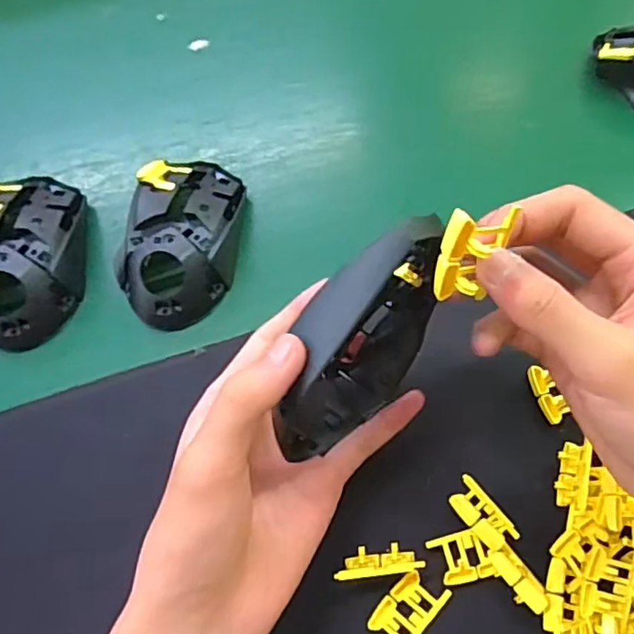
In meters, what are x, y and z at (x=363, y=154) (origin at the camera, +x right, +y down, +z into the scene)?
(0.038, -0.116, 0.439)

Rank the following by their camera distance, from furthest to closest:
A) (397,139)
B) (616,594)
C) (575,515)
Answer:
(397,139) > (575,515) > (616,594)

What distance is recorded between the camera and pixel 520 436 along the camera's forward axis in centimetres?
30.8

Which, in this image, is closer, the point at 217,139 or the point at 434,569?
the point at 434,569

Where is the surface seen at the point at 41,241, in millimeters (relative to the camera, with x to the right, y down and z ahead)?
(-161, -42, 394)

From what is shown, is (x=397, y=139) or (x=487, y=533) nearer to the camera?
(x=487, y=533)

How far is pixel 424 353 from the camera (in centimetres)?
32.4

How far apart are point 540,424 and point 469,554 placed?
0.082 metres

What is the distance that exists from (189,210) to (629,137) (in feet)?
1.089

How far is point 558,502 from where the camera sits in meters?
0.297

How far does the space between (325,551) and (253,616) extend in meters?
0.061

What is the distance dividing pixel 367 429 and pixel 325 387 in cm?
3.6

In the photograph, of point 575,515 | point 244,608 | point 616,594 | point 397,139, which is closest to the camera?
point 244,608

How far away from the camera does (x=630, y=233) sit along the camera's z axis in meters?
0.212

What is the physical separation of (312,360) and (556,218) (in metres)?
0.110

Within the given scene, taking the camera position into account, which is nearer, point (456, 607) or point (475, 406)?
point (456, 607)

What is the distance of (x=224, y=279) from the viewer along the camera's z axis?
1.269ft

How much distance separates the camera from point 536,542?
11.30 inches

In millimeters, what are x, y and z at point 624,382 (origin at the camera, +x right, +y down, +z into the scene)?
(111, 23, 192)

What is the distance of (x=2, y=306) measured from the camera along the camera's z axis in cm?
40.9

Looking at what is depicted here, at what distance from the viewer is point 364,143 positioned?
443 mm

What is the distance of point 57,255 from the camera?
1.297 ft

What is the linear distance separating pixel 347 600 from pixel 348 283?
16.6 cm
